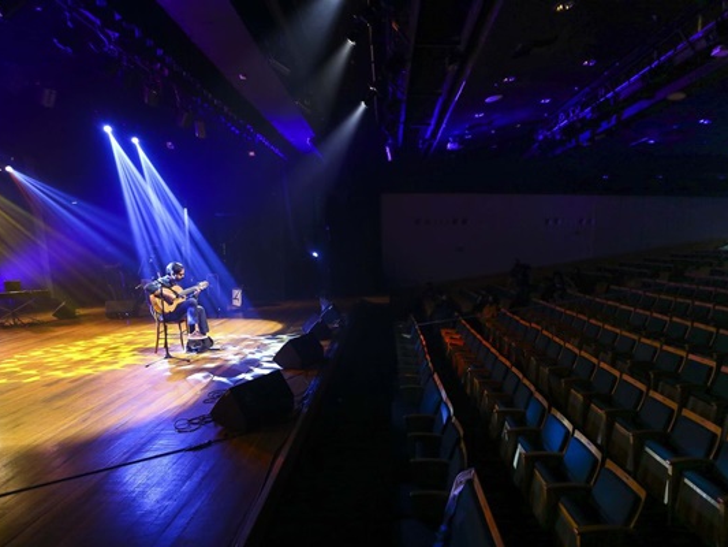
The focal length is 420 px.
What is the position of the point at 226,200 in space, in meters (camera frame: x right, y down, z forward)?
(-2.52, -1.36, 8.13)

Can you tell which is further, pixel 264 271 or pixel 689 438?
pixel 264 271

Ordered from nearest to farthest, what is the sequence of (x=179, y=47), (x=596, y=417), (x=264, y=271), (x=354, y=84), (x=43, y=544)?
(x=43, y=544), (x=596, y=417), (x=179, y=47), (x=354, y=84), (x=264, y=271)

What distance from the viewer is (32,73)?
12.8 feet

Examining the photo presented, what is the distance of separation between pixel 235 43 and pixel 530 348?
3.59m

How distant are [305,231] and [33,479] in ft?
20.9

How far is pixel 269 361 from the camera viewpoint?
426 cm

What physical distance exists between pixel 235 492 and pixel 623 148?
7.92 meters

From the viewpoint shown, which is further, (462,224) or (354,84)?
(462,224)

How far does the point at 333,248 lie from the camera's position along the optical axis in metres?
8.39

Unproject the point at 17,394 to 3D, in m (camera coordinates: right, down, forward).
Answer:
(-2.68, 0.94, 3.59)

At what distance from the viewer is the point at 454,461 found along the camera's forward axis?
192cm

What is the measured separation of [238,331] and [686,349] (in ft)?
16.5

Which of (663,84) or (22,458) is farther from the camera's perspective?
(663,84)

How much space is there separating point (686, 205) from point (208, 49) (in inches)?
417

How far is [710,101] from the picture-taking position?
4466 mm

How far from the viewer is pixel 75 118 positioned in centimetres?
504

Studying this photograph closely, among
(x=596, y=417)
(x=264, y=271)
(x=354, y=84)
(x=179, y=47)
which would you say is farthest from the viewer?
(x=264, y=271)

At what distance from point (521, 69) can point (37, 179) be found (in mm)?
7875

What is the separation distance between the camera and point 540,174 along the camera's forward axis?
340 inches

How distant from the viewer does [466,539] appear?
136 cm

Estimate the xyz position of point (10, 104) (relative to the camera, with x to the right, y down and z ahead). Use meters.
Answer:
(-3.44, -1.66, 4.53)

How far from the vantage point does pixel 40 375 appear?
13.5 feet
